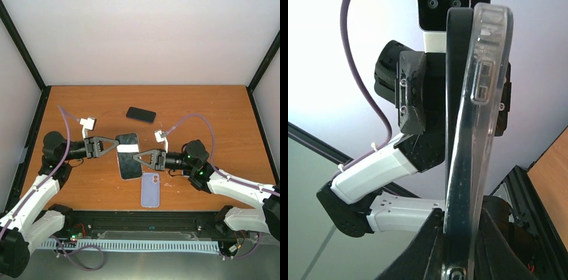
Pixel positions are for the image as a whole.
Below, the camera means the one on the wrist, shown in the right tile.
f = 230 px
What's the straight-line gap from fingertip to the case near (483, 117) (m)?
Something like 0.048 meters.
